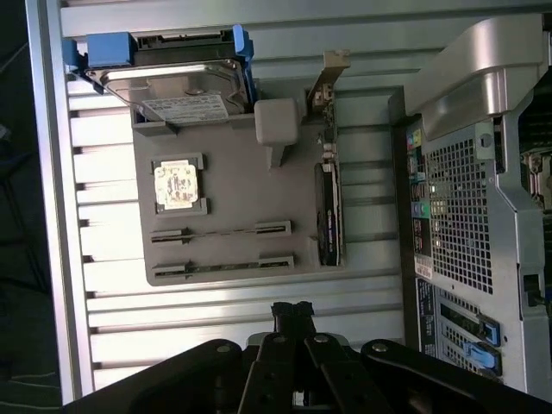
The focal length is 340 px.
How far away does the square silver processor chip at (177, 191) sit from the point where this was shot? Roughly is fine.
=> Somewhere near 35 centimeters.
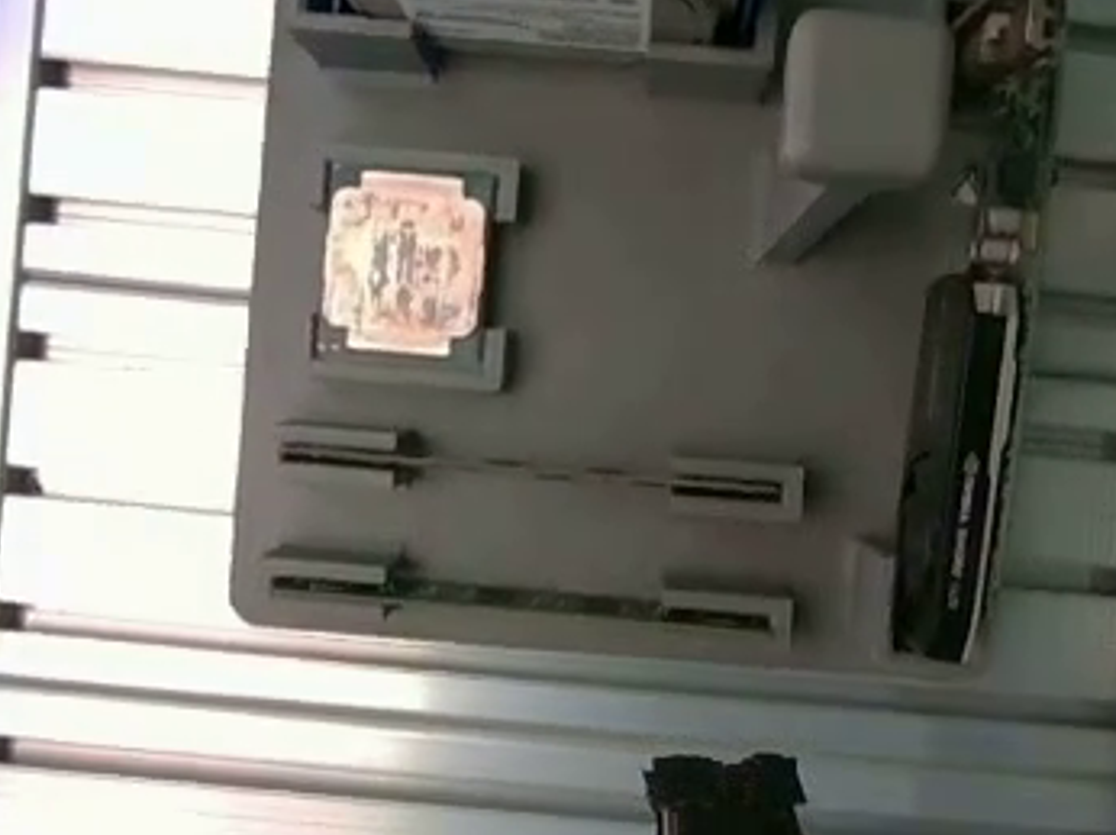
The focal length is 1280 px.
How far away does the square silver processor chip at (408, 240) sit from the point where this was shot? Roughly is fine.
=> Somewhere near 35 centimeters.
